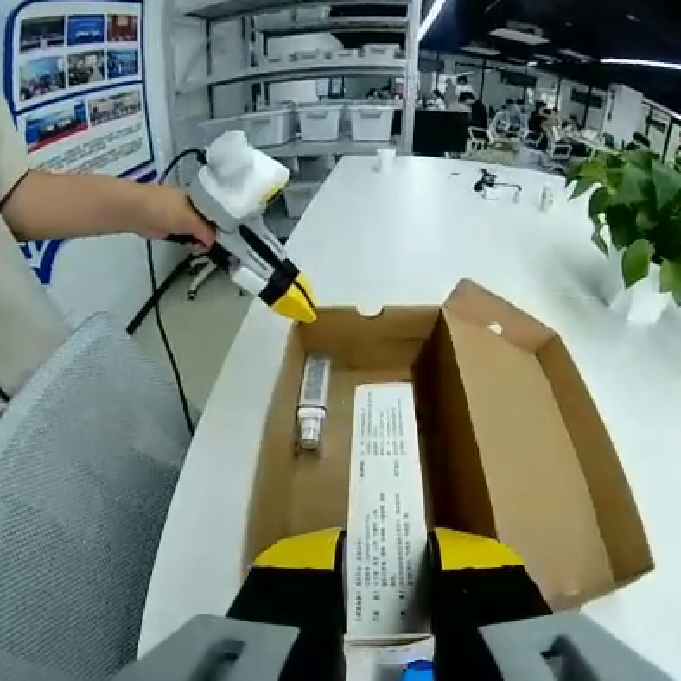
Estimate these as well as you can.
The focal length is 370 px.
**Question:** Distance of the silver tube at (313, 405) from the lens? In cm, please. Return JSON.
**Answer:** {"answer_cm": 35.1}

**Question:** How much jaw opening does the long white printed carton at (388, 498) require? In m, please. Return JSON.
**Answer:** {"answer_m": 0.026}

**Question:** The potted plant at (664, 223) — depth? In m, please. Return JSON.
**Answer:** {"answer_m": 0.384}

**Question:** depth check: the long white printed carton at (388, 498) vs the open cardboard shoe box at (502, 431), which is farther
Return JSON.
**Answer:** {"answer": "open cardboard shoe box"}

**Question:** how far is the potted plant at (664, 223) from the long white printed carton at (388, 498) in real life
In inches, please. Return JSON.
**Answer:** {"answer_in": 21.4}

